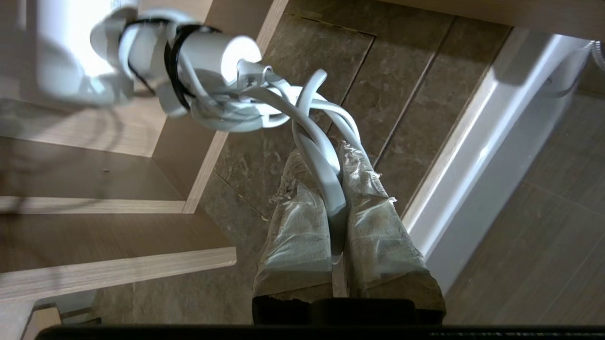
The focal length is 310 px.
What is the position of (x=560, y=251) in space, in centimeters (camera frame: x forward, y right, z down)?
(92.4, 77.9, 24.2)

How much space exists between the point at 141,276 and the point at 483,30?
0.431m

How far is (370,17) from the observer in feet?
1.337

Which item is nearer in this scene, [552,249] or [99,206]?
[99,206]

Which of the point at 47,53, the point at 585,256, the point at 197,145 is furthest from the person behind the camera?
the point at 585,256

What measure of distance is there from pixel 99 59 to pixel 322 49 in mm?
284

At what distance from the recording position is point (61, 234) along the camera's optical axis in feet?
0.907

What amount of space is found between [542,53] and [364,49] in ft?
0.650

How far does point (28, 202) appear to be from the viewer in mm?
275

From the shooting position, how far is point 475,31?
1.070 feet

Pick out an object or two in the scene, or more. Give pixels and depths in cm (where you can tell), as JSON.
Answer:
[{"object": "white cord", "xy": [321, 156]}, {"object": "dark floor tiles", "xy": [378, 85], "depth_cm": 38.9}]

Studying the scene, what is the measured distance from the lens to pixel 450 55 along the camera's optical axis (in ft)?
1.114

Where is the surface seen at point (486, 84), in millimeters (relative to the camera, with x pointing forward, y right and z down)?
(324, 194, -93)

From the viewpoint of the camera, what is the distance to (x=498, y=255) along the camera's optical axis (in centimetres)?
101.4

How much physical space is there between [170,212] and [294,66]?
0.281 m

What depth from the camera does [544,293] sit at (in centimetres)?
93.2

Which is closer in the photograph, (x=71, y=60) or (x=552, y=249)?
(x=71, y=60)

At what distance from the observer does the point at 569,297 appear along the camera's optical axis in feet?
2.949
